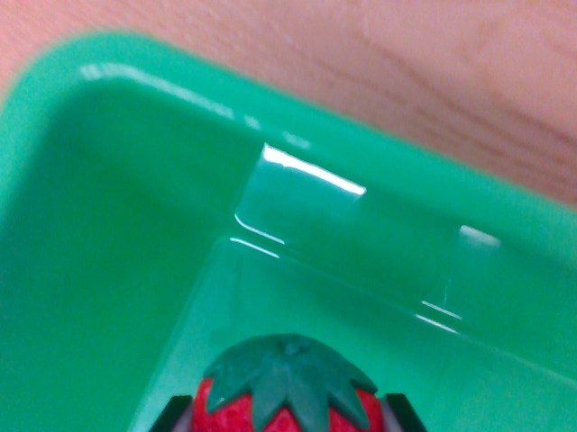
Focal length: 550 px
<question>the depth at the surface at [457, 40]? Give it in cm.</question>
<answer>24.7 cm</answer>
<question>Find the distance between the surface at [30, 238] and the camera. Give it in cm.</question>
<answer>12.6 cm</answer>
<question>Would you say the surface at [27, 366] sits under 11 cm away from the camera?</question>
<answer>no</answer>
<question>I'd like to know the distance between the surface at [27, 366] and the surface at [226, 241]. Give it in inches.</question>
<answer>4.2 in</answer>
